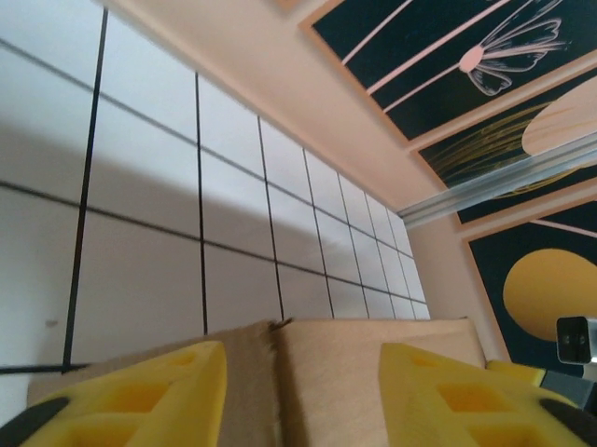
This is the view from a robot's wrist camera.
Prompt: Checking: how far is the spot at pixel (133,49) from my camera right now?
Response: About 33.2 cm from the camera.

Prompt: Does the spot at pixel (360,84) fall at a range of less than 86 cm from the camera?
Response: Yes

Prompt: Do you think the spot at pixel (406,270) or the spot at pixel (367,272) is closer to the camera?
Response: The spot at pixel (367,272), it seems.

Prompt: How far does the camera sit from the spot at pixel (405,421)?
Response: Approximately 7.4 cm.

